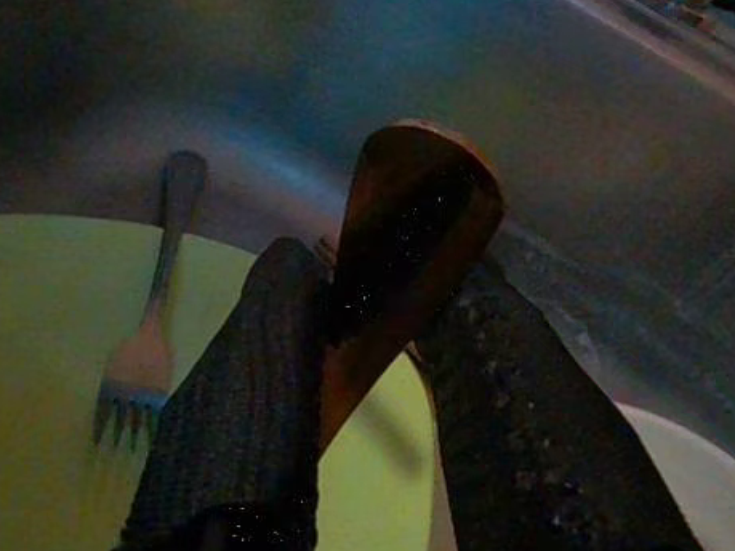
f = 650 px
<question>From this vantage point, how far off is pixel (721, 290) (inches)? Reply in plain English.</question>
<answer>Pixel (721, 290) lies at roughly 13.0 inches from the camera.</answer>
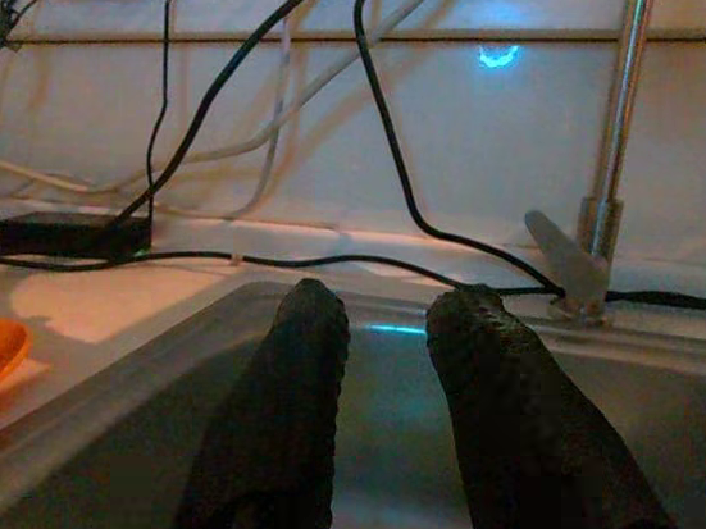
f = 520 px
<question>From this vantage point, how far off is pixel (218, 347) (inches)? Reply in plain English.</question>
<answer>Pixel (218, 347) lies at roughly 13.6 inches from the camera.</answer>
